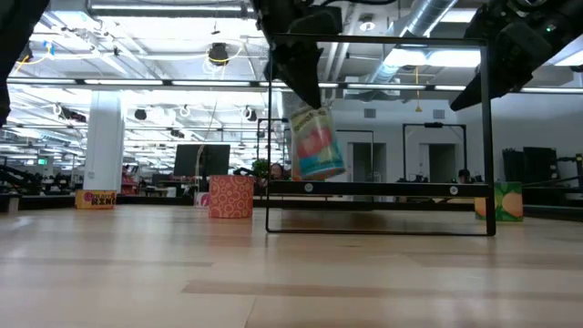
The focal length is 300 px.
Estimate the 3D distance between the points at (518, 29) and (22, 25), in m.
0.611
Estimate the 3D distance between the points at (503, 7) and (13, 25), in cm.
62.8
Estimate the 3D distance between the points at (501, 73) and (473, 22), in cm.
8.1
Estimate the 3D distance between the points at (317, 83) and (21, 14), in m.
0.396
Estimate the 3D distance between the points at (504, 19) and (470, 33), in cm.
5.5
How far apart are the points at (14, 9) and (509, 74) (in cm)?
63.3
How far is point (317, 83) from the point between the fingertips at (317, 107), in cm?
3.3
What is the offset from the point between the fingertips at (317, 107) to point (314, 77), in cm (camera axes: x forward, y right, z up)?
-1.8, -0.5, 3.7
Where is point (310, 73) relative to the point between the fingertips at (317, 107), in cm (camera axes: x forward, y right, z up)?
-1.8, -1.2, 4.3
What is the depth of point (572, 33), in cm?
37.0
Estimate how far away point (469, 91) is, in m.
0.418
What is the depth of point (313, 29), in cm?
32.9
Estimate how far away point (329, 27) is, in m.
0.333
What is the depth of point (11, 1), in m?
0.372
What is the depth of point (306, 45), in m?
0.385
